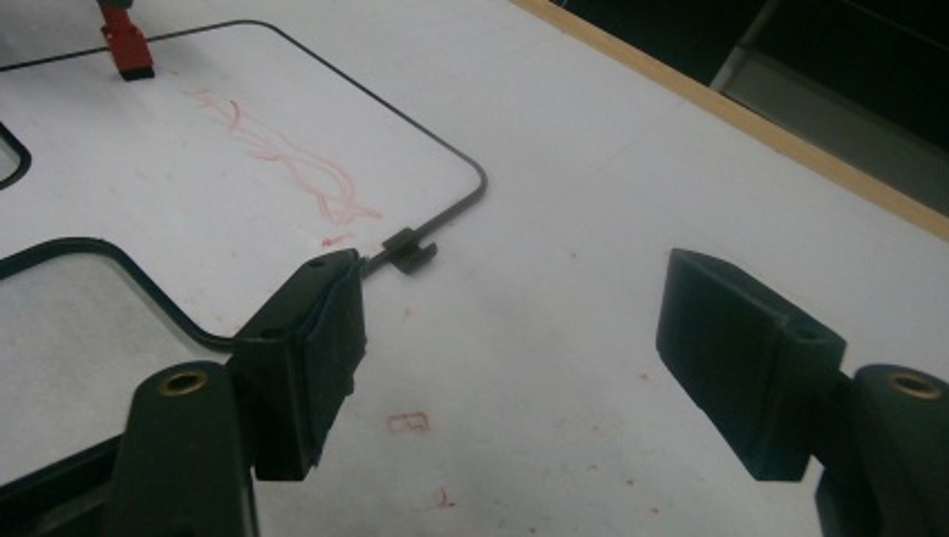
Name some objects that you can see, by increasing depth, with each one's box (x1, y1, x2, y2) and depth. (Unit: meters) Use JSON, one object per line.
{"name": "black wire frame", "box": [0, 20, 488, 354], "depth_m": 0.178}
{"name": "red clamp", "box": [98, 2, 154, 81], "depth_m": 0.235}

